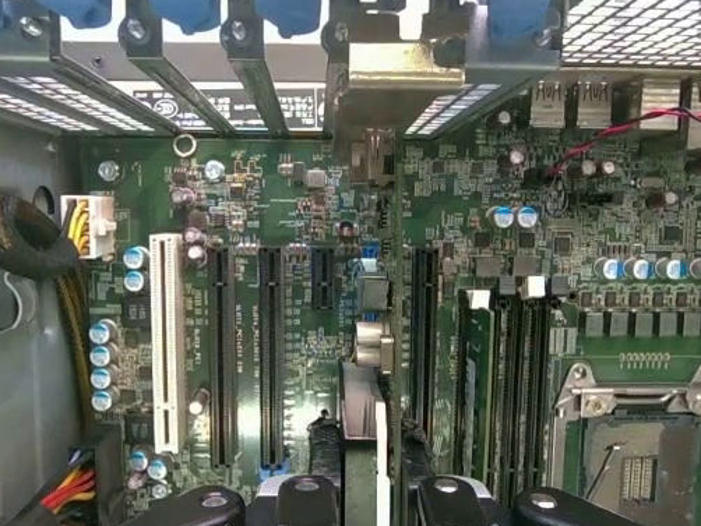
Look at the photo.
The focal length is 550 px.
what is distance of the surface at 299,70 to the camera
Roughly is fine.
13 cm.
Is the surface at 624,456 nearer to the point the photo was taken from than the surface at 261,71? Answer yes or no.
No.
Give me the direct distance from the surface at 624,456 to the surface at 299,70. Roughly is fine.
21 cm.
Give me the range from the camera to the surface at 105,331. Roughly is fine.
21 cm.
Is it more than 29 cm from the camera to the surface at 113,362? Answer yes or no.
No.
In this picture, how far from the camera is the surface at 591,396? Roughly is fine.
23 cm.
